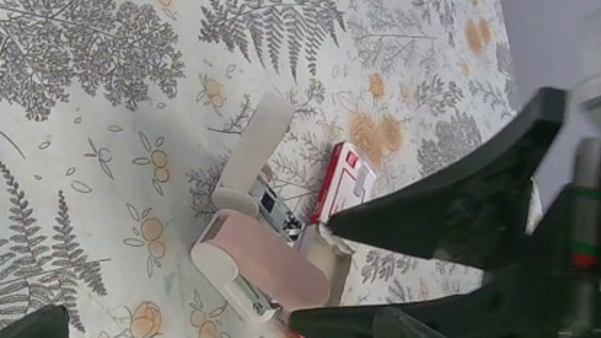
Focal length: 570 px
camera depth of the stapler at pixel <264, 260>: 27.4 cm
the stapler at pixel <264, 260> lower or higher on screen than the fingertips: higher
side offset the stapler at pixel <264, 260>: 2.0 cm to the right
